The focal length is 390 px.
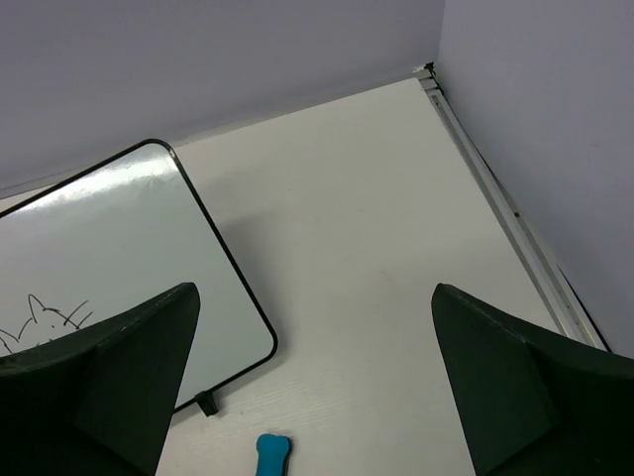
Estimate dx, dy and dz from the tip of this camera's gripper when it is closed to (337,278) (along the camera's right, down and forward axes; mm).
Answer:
(34, 39, 393)

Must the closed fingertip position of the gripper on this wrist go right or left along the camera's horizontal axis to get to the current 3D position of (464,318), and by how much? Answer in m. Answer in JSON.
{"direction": "right", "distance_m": 0.047}

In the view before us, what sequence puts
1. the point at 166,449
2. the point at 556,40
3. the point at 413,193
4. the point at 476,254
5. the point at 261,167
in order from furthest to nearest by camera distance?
the point at 261,167 → the point at 413,193 → the point at 476,254 → the point at 166,449 → the point at 556,40

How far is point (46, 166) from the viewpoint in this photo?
2.419ft

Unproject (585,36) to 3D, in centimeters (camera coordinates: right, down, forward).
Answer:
(26.2, -19.3, 37.2)

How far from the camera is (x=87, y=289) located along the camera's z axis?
44.5 cm

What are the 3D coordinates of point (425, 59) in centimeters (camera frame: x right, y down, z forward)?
(20.5, -32.9, 71.9)

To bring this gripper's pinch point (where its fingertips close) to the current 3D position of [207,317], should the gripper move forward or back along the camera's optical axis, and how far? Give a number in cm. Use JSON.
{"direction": "forward", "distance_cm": 31.7}

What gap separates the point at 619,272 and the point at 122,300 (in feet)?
1.826

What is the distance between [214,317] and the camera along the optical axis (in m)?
0.467

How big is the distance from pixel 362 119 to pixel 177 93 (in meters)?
0.320

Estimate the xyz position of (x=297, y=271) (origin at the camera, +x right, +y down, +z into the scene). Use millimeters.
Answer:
(-24, 49, 556)

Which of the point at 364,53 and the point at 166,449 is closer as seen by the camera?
the point at 166,449

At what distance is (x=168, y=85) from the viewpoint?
64.9cm

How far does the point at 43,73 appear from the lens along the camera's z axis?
58.2cm

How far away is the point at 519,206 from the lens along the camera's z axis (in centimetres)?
56.4

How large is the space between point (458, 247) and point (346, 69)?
38.4 centimetres

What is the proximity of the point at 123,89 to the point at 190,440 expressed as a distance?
542 mm

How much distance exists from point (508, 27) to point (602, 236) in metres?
0.279

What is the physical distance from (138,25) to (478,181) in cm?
54.7

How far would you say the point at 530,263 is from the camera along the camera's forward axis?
512mm

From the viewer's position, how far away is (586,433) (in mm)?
64

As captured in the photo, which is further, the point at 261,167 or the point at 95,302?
the point at 261,167

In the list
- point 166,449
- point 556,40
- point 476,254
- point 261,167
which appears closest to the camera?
point 556,40

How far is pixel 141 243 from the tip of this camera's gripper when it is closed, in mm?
361

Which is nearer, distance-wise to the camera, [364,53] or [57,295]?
[57,295]

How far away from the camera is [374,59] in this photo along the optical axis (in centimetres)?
69.7
